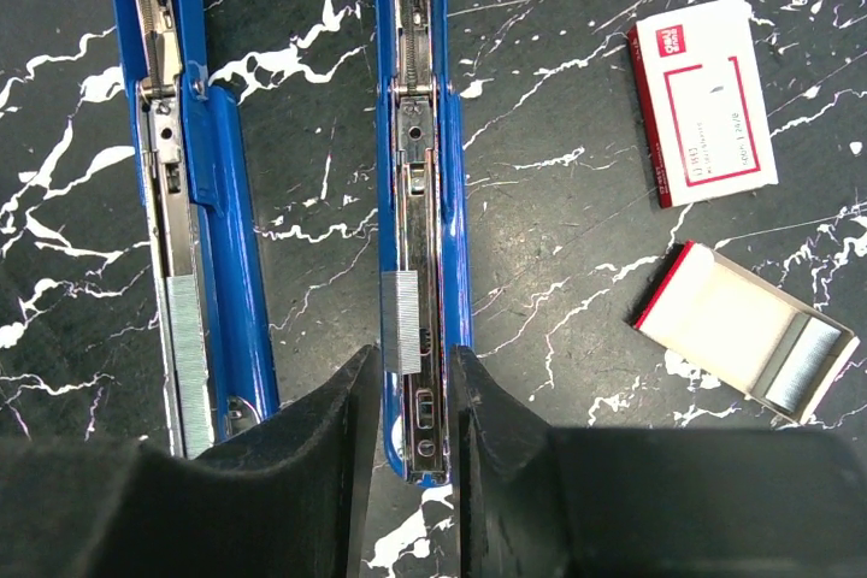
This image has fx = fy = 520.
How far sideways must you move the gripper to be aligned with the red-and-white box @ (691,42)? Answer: 10.0 centimeters right
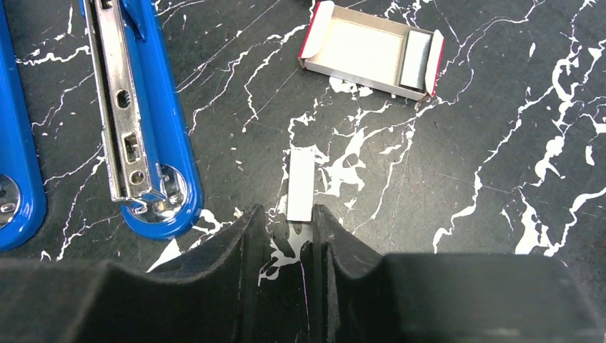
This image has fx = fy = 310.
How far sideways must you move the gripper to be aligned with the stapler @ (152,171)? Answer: 5.5 centimeters left
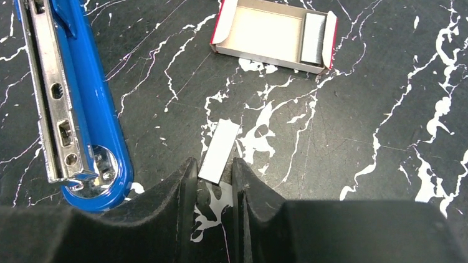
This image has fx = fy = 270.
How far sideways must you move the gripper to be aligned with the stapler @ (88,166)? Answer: 5.7 centimeters left
